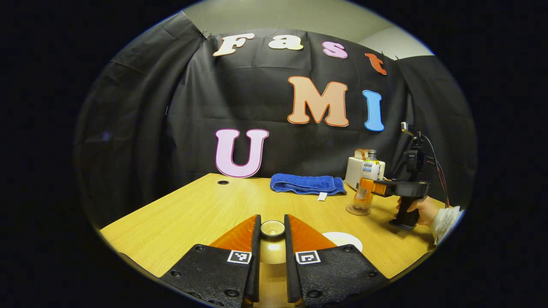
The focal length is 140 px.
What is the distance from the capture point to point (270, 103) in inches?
26.22

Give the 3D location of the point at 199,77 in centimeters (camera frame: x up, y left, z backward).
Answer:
(58.3, 48.0, -63.7)

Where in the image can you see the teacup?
(273, 230)

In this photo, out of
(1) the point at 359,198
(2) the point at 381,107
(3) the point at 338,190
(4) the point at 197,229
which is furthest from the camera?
(2) the point at 381,107

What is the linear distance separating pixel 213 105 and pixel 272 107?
341 millimetres

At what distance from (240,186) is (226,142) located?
0.296 metres

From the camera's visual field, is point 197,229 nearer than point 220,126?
Yes

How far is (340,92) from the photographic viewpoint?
0.618 metres

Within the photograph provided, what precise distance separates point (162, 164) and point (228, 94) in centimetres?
59.0

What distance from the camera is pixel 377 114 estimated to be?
0.609 metres

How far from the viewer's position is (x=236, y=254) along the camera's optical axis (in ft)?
0.201

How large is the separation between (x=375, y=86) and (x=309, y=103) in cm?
51.1

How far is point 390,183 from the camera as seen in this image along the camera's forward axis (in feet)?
0.682

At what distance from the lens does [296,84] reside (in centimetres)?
63.0

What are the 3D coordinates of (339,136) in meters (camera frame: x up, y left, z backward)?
(0.128, -0.348, -0.673)

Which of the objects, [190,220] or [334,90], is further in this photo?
[334,90]

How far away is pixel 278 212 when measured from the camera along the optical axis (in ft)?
1.166

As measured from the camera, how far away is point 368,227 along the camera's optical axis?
0.798 ft
